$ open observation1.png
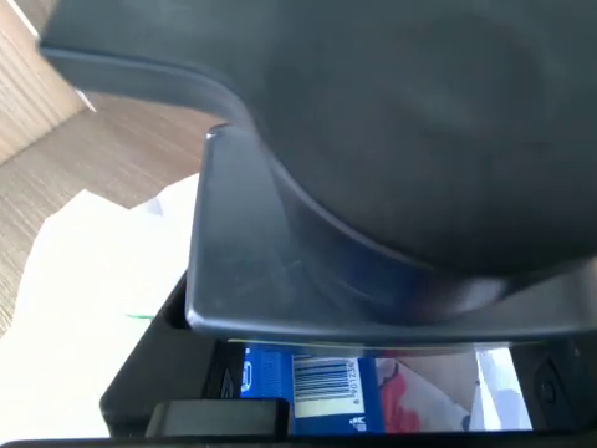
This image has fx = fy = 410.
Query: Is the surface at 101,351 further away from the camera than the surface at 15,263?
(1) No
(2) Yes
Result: (1)
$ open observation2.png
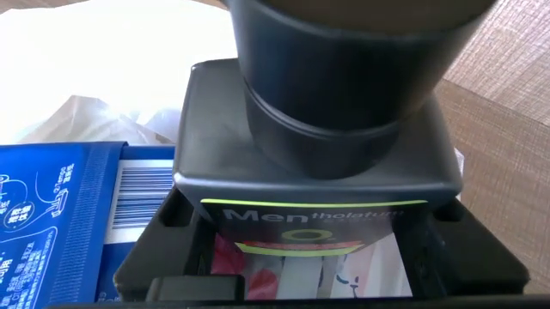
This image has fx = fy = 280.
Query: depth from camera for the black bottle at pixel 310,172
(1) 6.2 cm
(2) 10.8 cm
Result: (1)
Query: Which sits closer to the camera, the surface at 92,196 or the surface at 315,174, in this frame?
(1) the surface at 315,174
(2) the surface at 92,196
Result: (1)
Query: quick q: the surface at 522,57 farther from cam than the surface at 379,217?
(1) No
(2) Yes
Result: (2)
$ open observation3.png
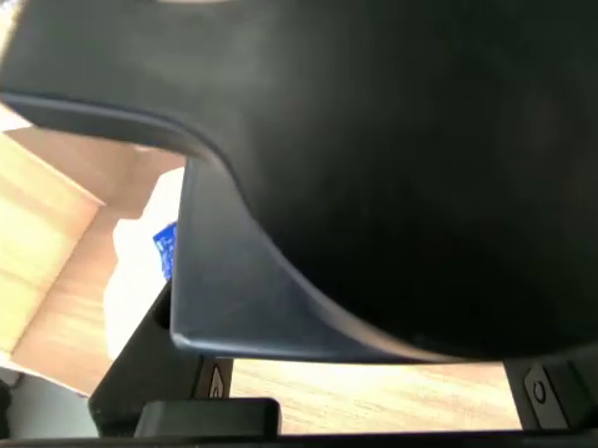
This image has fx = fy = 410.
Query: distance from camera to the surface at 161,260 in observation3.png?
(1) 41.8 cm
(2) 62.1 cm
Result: (2)
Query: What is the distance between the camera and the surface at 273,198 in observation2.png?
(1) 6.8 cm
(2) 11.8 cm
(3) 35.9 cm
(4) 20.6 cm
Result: (1)
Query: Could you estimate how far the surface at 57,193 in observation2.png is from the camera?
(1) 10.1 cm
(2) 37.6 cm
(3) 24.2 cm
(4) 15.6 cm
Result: (1)
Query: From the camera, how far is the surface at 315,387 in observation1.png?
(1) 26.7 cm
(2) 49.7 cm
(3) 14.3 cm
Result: (3)
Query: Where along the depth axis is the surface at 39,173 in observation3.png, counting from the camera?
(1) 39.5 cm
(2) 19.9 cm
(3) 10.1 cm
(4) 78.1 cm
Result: (4)
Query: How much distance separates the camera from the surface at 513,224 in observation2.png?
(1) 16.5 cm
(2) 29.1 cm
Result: (1)
